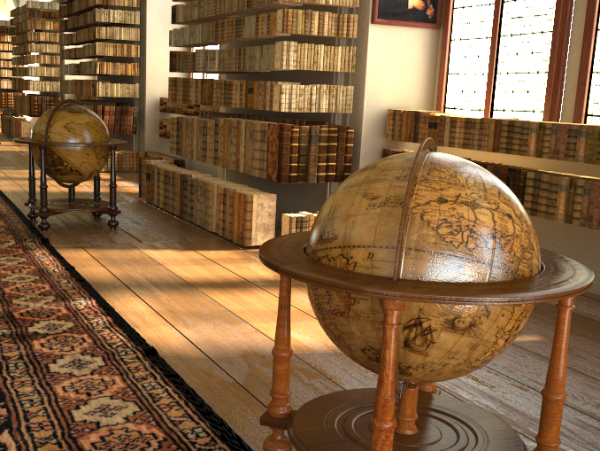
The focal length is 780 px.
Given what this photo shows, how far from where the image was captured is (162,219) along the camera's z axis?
9754 millimetres

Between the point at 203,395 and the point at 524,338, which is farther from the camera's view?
the point at 524,338

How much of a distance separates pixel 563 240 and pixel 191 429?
4680 millimetres

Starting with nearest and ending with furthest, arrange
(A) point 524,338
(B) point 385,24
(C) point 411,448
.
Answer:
1. (C) point 411,448
2. (A) point 524,338
3. (B) point 385,24

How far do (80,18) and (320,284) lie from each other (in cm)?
1442

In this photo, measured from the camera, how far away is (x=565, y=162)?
720 centimetres

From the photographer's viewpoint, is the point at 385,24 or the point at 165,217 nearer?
the point at 385,24

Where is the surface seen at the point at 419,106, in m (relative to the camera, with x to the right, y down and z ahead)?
(1.30, -1.29, 8.74)

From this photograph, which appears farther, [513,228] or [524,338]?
[524,338]

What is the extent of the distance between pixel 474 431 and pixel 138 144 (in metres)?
13.3

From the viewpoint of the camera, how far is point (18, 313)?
210 inches

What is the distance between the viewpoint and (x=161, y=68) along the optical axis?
603 inches

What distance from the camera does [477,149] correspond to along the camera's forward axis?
725cm

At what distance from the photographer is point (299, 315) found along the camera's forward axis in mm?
5763

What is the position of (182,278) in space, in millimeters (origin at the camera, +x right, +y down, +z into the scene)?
(-1012, 458, 6706)

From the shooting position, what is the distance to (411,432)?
3.23m

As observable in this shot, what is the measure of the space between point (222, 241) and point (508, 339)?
19.0 ft

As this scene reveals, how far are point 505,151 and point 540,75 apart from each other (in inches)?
38.3

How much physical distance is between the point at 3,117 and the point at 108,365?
22.0 m

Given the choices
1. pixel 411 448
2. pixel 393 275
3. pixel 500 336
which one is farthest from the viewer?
pixel 411 448

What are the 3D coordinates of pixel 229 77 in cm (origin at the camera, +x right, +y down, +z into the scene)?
(-101, -212, 1133)

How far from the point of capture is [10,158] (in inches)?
665

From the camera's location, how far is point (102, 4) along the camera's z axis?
1471 centimetres
